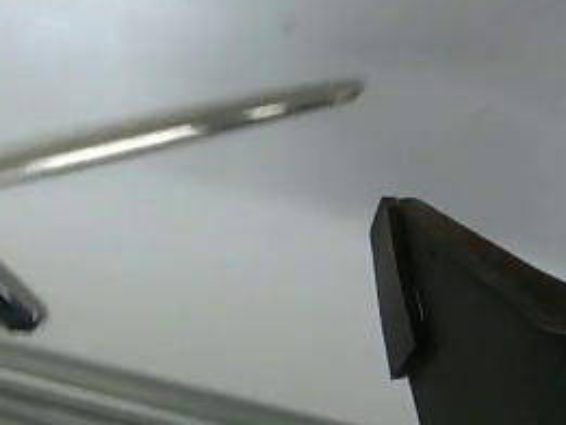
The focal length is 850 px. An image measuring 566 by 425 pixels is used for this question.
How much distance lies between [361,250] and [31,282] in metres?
0.110

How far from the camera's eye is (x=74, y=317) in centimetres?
28.7

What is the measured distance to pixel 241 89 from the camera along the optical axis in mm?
227

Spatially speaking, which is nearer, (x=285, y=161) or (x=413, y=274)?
(x=413, y=274)

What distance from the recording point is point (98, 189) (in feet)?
0.832

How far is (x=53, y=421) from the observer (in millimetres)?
320

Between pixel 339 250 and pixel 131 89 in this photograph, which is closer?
pixel 131 89

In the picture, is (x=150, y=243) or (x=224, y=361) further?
(x=224, y=361)

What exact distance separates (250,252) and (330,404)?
0.065 metres

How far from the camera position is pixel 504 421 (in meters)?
0.105

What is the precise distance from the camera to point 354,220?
0.247 m

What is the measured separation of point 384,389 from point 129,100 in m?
0.124

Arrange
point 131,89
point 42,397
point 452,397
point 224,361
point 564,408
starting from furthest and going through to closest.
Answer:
1. point 42,397
2. point 224,361
3. point 131,89
4. point 452,397
5. point 564,408

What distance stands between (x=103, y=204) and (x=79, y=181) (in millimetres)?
11

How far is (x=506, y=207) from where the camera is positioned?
23.7cm

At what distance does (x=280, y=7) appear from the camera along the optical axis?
0.212 metres

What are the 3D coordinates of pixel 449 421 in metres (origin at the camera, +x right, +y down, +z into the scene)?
(0.022, 0.028, 0.124)

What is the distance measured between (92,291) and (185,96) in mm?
83

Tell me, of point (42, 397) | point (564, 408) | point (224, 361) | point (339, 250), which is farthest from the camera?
point (42, 397)

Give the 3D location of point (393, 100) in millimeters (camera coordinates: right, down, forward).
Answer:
(28, -29, 223)

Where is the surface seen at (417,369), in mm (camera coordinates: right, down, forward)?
(20, 24, 139)

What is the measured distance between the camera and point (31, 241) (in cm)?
27.0

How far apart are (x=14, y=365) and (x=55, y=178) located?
0.088 meters
